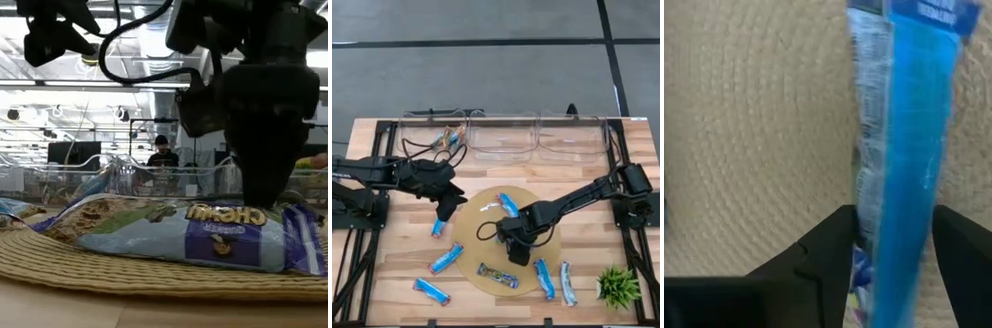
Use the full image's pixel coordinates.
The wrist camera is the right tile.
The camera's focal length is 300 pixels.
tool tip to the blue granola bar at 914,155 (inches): 1
